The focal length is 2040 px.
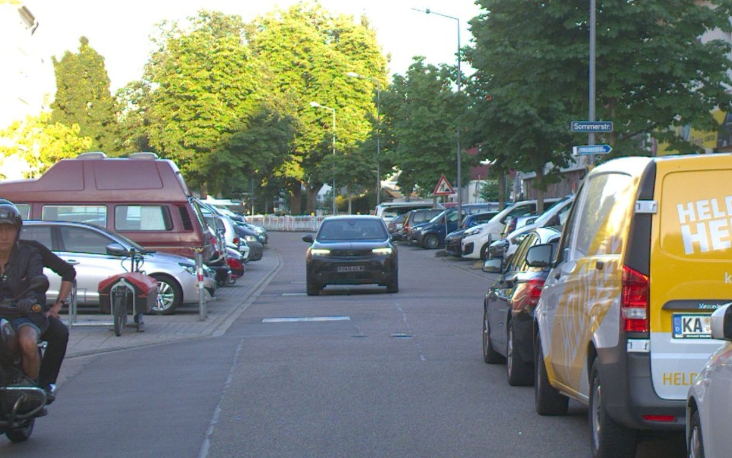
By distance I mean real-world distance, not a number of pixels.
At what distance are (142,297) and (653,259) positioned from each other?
15.4m

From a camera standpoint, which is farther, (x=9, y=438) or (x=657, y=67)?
(x=657, y=67)

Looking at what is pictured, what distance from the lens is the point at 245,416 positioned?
50.5ft

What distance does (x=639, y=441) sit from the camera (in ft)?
38.9

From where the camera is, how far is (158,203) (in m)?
34.2

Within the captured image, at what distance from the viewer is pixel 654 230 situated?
1134 cm

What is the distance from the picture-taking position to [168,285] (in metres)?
26.5

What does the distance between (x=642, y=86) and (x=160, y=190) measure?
1300 centimetres

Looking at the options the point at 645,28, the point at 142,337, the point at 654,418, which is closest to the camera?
the point at 654,418

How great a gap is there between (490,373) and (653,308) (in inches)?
325

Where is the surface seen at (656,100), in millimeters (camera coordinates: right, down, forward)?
(6277, -2753, 44042)

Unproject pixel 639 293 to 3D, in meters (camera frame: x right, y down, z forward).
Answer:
(1.54, 0.36, 11.46)

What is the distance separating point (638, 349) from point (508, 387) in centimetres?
630

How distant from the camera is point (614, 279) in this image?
473 inches

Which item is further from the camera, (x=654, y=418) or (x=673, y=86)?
(x=673, y=86)

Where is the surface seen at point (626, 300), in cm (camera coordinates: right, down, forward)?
(150, 41, 1173)

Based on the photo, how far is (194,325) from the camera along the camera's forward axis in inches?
1103

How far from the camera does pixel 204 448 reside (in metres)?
13.3

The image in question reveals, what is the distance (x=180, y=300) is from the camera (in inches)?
1241

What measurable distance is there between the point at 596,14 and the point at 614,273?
30056 millimetres

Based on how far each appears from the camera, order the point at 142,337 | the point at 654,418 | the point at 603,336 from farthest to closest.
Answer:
the point at 142,337 > the point at 603,336 > the point at 654,418

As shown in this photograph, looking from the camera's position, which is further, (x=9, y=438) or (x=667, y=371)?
(x=9, y=438)

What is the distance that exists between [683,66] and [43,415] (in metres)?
29.0
